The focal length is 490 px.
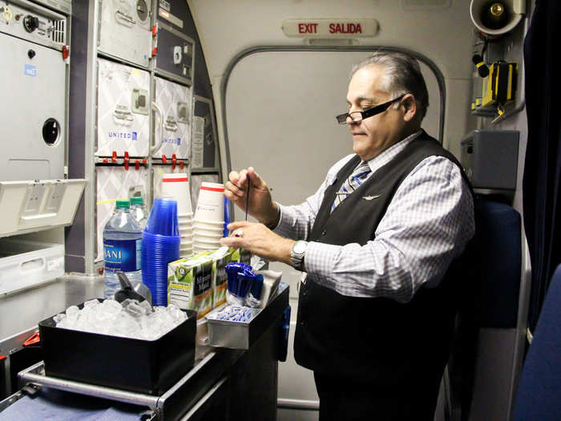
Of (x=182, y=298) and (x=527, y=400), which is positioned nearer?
(x=527, y=400)

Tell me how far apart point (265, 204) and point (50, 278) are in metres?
1.09

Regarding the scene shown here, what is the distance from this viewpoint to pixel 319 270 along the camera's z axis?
4.75 ft

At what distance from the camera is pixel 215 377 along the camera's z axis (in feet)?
4.56

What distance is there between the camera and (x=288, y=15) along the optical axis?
10.9ft

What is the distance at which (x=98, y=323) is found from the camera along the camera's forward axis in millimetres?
1182

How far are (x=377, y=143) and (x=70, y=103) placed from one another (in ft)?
5.03

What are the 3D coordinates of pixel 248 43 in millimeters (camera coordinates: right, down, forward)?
(-223, -1174, 3434)

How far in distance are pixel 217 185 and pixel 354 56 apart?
213 cm

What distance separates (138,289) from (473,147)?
1472 mm

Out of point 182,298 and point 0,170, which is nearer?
point 182,298

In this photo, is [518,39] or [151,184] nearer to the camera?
[518,39]

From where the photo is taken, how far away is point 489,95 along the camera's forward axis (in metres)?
2.07

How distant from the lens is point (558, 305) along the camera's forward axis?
0.91 meters

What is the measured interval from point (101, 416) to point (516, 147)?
1.69 meters

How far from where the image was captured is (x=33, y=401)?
116 cm

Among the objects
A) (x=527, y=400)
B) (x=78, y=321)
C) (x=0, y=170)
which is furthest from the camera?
(x=0, y=170)

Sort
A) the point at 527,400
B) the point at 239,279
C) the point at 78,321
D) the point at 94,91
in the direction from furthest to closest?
the point at 94,91
the point at 239,279
the point at 78,321
the point at 527,400

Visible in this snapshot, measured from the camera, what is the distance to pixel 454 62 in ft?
10.9

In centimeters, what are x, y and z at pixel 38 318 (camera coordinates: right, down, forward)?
(-89, 40, 179)

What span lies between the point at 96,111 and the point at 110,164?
31 cm

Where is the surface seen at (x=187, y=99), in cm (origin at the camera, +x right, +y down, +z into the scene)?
(-65, -79, 345)

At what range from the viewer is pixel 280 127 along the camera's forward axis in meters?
3.65
